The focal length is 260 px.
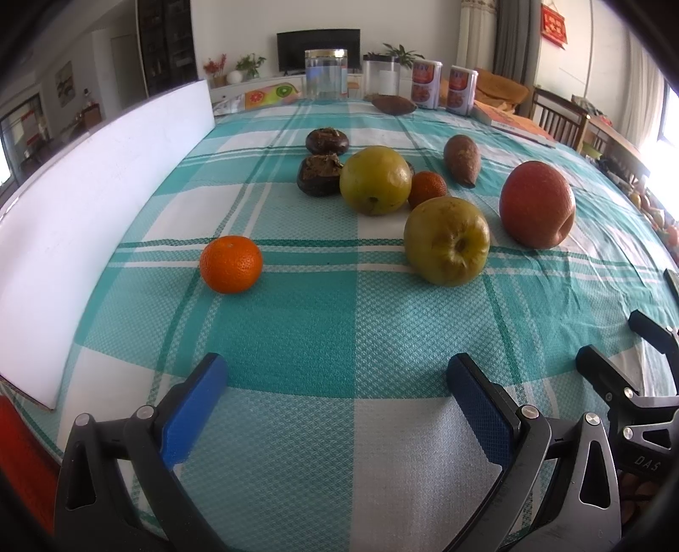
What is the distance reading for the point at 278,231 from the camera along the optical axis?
0.564 feet

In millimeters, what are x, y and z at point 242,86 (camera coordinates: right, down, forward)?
(-999, -2076, 2112)

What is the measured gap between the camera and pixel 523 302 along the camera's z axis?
0.127 m

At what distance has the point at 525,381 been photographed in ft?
0.315

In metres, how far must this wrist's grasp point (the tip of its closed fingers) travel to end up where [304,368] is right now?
0.026

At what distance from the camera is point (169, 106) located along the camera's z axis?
220 mm

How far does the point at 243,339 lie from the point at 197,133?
35.9cm

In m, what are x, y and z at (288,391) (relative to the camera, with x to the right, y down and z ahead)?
(-0.020, 0.046, 0.102)

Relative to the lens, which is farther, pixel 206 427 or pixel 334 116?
pixel 334 116

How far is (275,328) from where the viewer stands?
4.81 inches

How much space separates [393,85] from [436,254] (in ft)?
1.735

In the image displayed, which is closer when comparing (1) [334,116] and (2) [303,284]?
(2) [303,284]

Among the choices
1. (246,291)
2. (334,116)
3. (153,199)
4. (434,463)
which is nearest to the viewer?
(434,463)

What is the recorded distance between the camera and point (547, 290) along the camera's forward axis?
0.133 meters

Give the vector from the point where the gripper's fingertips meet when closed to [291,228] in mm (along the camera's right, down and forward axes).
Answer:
(-30, -70, 43)

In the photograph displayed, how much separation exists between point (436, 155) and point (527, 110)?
244.4 cm

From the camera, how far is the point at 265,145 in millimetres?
286

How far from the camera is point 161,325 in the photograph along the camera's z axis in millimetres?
122

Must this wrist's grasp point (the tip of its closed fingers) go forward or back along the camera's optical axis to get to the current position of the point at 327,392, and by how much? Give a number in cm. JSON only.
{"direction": "back", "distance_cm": 2.9}

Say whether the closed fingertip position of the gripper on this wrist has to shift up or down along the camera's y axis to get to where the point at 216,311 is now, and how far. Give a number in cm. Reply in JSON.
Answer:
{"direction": "up", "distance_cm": 1.8}

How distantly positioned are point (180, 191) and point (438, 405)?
0.904ft

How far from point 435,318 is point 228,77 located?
3.206m

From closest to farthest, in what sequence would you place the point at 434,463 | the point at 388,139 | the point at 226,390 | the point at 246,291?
the point at 434,463 < the point at 226,390 < the point at 246,291 < the point at 388,139

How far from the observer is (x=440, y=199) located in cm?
12.0

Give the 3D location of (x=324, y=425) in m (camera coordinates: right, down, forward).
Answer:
(-0.004, 0.057, 0.092)

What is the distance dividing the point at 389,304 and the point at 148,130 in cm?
29.1

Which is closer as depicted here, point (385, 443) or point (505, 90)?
point (385, 443)
